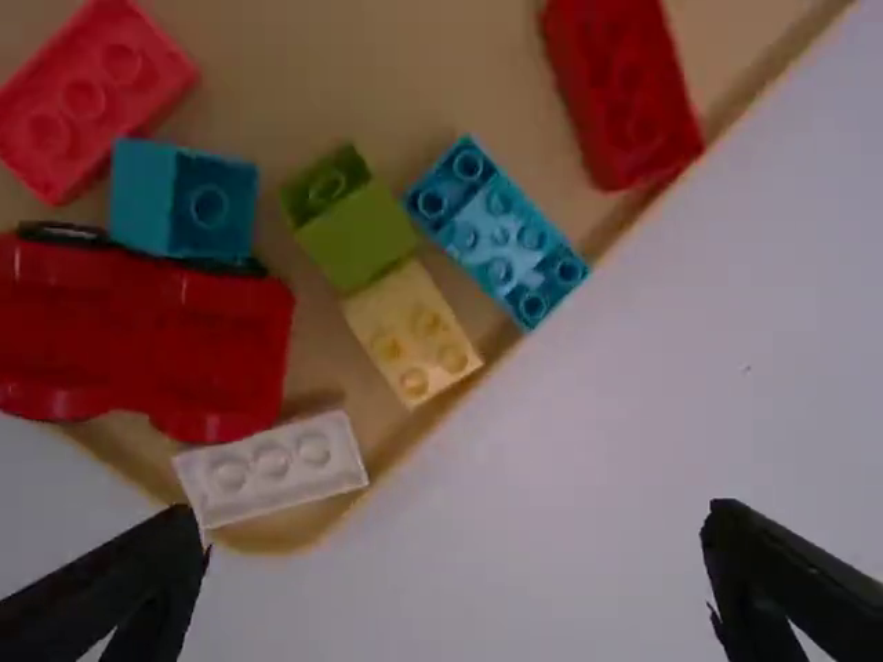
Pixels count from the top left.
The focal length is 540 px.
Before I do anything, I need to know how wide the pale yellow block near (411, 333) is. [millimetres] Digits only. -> 33
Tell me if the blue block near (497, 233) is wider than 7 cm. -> No
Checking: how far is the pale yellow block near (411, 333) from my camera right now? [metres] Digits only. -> 0.185
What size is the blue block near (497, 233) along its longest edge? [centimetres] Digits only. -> 6.3
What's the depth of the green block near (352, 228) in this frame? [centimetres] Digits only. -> 16.7
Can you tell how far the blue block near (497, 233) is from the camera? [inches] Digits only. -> 7.0
